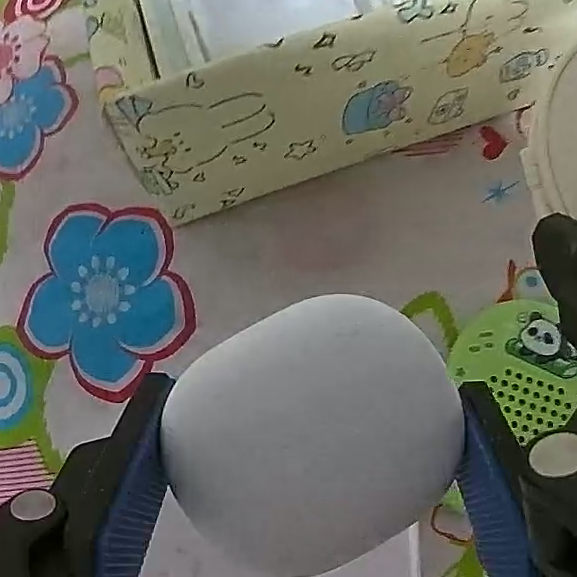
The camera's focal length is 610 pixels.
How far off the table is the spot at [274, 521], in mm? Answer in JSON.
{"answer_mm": 146}
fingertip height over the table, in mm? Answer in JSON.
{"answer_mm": 115}
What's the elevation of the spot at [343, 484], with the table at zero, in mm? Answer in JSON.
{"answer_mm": 147}
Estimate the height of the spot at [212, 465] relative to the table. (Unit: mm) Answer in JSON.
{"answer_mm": 148}
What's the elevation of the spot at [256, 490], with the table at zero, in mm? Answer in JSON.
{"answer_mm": 148}
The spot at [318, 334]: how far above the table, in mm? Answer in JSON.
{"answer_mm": 149}
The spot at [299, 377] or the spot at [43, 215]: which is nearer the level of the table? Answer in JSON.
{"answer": "spot at [43, 215]"}
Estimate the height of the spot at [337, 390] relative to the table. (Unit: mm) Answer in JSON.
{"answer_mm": 149}
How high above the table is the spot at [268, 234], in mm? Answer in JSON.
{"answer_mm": 0}
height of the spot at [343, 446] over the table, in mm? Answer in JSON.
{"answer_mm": 148}
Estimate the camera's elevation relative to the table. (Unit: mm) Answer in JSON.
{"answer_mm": 248}
